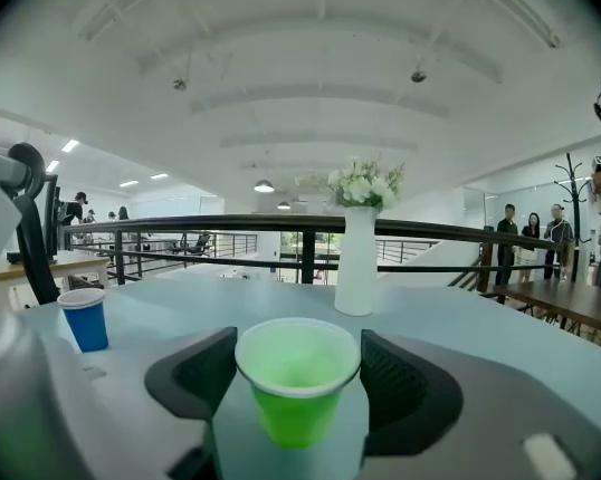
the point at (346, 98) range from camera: 2.82 meters.
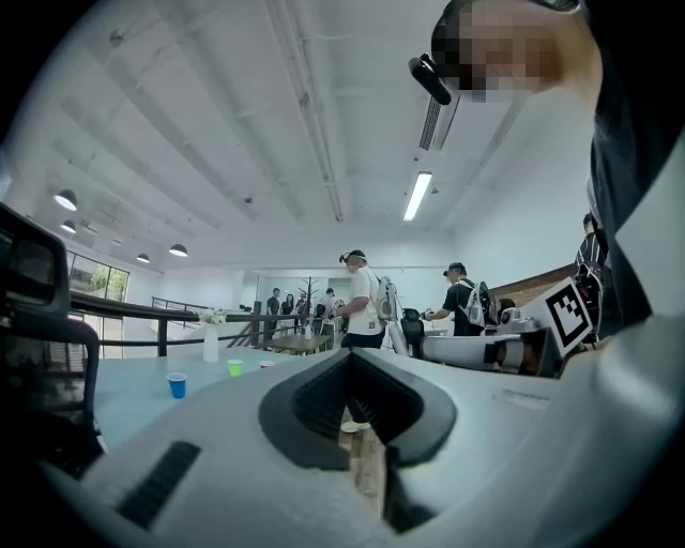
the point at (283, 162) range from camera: 2.58 meters.
